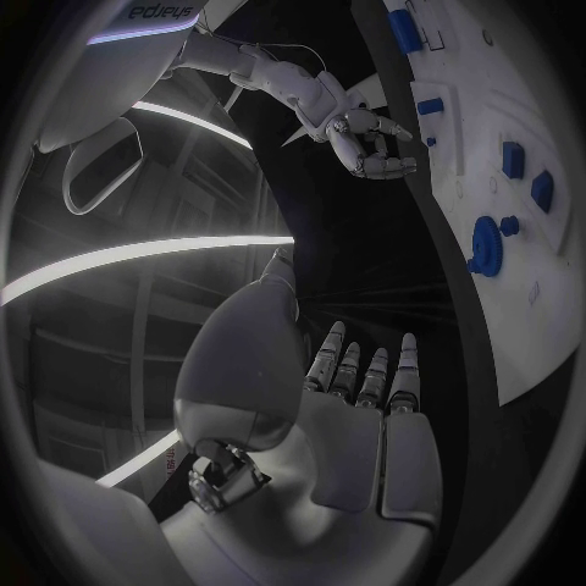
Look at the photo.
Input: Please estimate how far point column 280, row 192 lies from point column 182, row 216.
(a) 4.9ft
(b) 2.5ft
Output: (a)
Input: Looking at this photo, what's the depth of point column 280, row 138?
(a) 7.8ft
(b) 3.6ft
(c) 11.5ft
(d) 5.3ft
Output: (b)
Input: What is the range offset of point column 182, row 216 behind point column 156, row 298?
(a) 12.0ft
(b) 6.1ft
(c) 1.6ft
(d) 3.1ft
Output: (c)
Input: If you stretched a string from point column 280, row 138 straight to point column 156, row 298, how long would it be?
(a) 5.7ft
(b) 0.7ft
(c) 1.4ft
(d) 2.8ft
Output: (a)
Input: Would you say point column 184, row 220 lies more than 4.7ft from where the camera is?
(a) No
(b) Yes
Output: (b)
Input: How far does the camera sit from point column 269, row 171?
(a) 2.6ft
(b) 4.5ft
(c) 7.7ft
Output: (b)
